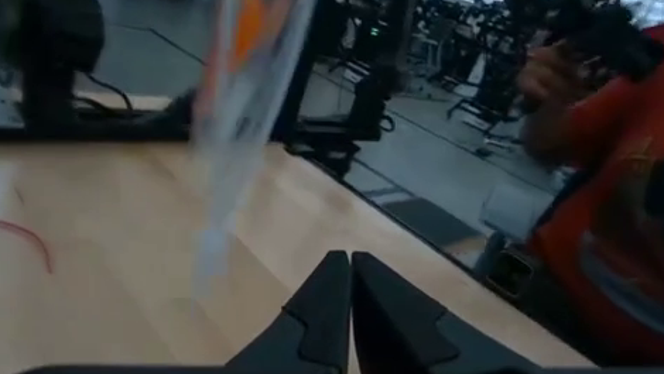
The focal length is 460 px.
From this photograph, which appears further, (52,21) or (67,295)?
(52,21)

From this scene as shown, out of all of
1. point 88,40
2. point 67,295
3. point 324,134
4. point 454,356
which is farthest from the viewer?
point 324,134

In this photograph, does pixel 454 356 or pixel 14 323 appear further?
pixel 14 323

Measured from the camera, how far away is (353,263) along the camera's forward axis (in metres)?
0.100

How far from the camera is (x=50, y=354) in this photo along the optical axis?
0.275 m

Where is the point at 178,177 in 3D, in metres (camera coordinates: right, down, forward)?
(-0.186, -0.012, 0.544)

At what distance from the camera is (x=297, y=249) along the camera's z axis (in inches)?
19.19

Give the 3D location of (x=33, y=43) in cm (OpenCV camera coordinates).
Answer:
(-31.7, -15.3, 46.6)

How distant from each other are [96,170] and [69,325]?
0.792 feet

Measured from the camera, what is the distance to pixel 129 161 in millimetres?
538

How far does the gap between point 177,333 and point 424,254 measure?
1.112ft

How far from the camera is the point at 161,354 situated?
0.305m

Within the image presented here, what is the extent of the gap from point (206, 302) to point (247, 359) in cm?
32.8

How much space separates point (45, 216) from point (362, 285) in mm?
403

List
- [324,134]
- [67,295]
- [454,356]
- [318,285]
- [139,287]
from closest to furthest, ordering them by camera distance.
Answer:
[454,356], [318,285], [67,295], [139,287], [324,134]

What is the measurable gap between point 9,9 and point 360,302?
0.552 m

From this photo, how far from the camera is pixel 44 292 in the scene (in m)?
0.317

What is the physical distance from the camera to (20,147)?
481 millimetres

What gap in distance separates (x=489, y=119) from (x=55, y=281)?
4.680 metres

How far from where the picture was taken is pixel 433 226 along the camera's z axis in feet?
7.747

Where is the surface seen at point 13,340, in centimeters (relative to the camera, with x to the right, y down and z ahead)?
(-20.2, 9.8, 27.4)

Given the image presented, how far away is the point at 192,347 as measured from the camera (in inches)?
12.62

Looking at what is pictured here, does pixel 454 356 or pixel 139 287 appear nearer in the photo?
pixel 454 356
